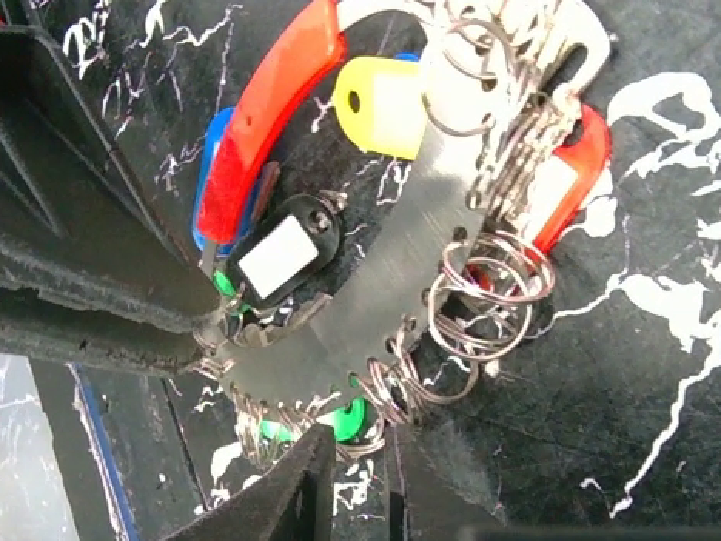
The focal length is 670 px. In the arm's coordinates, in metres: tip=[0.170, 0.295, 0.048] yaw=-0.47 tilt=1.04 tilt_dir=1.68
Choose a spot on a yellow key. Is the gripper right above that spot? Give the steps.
Yellow key: pixel (378, 88)
Where the gripper would land: (447, 419)
Offset right in the picture ≈ -0.006 m
Offset up in the picture ≈ 0.080 m
Picture right, in the arm's axes = (cos(yaw), sin(yaw)) = (cos(-0.47), sin(-0.47)) = (0.892, -0.453)
Picture up, in the arm's axes = (-sin(yaw), cos(yaw)) = (0.453, 0.892)
Move = offset right · picture right + offset up · picture up = -0.006 · (0.892, -0.453) + 0.080 · (0.453, 0.892) = (0.031, 0.074) m
Goal = tip + move = (0.170, 0.295) + (0.031, 0.074) = (0.201, 0.369) m
Length of the move = √(0.031² + 0.074²) = 0.080 m
Lined up (within 0.02 m)? 0.080 ≥ 0.02, so no
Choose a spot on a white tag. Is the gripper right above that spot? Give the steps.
White tag: pixel (278, 258)
Where the gripper would land: (447, 419)
Offset right in the picture ≈ -0.058 m
Offset up in the picture ≈ 0.044 m
Picture right, in the arm's axes = (cos(yaw), sin(yaw)) = (cos(-0.47), sin(-0.47)) = (0.892, -0.453)
Picture up, in the arm's axes = (-sin(yaw), cos(yaw)) = (0.453, 0.892)
Move = offset right · picture right + offset up · picture up = -0.058 · (0.892, -0.453) + 0.044 · (0.453, 0.892) = (-0.032, 0.066) m
Goal = tip + move = (0.170, 0.295) + (-0.032, 0.066) = (0.138, 0.361) m
Length of the move = √((-0.032)² + 0.066²) = 0.073 m
Lined up (within 0.02 m)? 0.073 ≥ 0.02, so no
